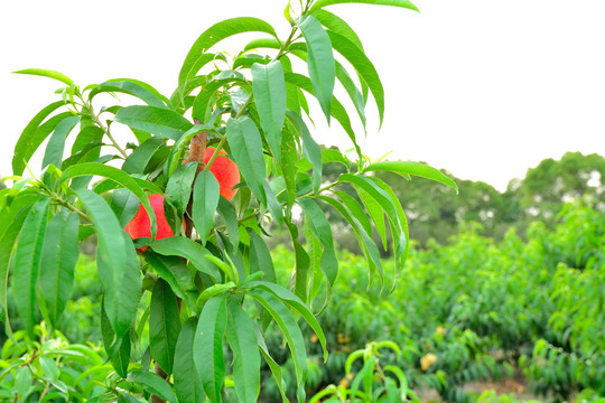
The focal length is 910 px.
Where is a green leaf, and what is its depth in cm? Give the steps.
Position in the image: (114, 263)
Edge pixels: (93, 191), (129, 327)
Apparent size = sqrt((129 - 93)^2 + (327 - 191)^2) = 141 px
Actual size ≈ 13.3 cm
Distance from the camera = focal length * actual size / apparent size = 910 * 13.3 / 141 = 85.8 cm
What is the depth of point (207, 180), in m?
0.99
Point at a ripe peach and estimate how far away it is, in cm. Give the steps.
Position in the image: (146, 224)
Edge pixels: (138, 250), (163, 196)
Apparent size = sqrt((163 - 138)^2 + (250 - 196)^2) = 60 px
Actual size ≈ 6.9 cm
Distance from the camera = focal length * actual size / apparent size = 910 * 6.9 / 60 = 104.7 cm
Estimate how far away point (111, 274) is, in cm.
84.2
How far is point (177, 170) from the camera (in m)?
1.02
